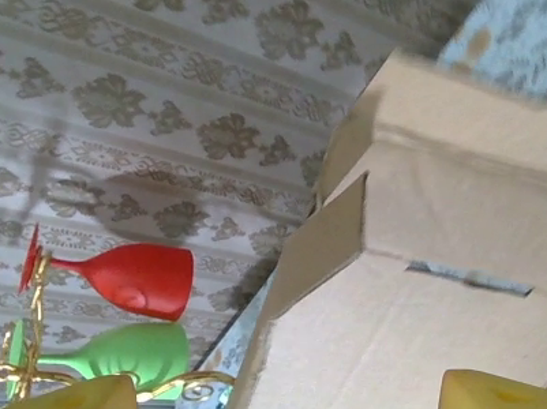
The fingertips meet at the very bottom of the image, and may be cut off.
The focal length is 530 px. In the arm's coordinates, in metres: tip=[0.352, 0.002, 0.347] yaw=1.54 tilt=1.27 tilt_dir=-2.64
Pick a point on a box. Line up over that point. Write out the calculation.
Box: at (442, 318)
Where the gripper would land: right of the picture
Error right in the picture ~ -0.085 m
Error up in the picture ~ 0.058 m
Picture right, in the arm's axes = (cos(yaw), sin(yaw)) = (cos(1.54), sin(1.54)) = (0.031, 1.000)
Picture up, in the arm's axes = (-sin(yaw), cos(yaw)) = (-1.000, 0.031)
Move = error right * picture right + error up * picture up = -0.085 * (0.031, 1.000) + 0.058 * (-1.000, 0.031) = (-0.061, -0.083) m
Goal = tip + move = (0.352, 0.002) + (-0.061, -0.083) = (0.291, -0.081) m
Distance to move = sqrt((-0.061)**2 + (-0.083)**2) = 0.103 m
Lined up already (within 0.02 m)? 0.103 >= 0.02, so no
